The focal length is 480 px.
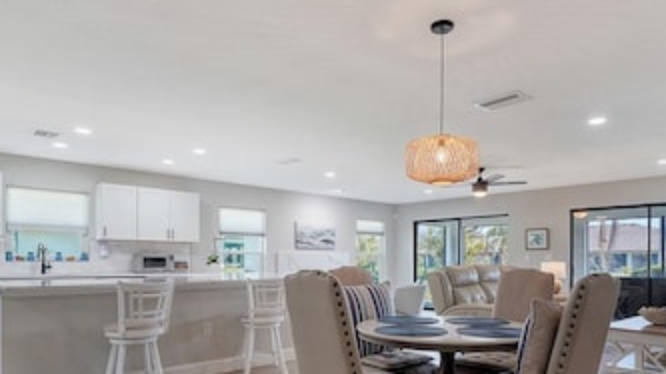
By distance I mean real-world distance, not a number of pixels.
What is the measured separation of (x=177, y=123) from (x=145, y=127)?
1.32 ft

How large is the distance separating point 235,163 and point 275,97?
2899 mm

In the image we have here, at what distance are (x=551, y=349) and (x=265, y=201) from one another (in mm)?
7497

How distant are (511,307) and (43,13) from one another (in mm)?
3556

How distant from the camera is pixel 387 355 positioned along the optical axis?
119 inches

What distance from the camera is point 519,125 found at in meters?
4.65

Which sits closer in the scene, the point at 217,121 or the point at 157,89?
the point at 157,89

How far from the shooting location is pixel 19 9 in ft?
9.25

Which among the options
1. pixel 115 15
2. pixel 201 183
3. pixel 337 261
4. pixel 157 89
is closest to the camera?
pixel 115 15

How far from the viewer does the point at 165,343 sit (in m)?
4.43

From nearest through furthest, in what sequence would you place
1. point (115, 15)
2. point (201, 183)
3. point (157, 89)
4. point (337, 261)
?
point (115, 15)
point (157, 89)
point (201, 183)
point (337, 261)

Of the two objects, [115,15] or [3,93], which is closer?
[115,15]

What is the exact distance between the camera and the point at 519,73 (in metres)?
3.42

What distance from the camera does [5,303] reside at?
374cm

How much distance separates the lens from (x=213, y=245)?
8231mm

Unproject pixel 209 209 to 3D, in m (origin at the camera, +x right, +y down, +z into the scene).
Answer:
(-2.05, 0.44, 8.29)

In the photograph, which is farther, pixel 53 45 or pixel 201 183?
pixel 201 183

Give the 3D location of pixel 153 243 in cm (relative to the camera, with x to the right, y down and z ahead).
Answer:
(-273, 92, 756)

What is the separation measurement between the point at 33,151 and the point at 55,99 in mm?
2460

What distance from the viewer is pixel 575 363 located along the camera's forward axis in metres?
1.86

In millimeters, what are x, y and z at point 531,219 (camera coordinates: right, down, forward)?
(3779, 644, 8817)

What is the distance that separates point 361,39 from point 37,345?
3379 millimetres

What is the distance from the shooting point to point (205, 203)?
8236mm
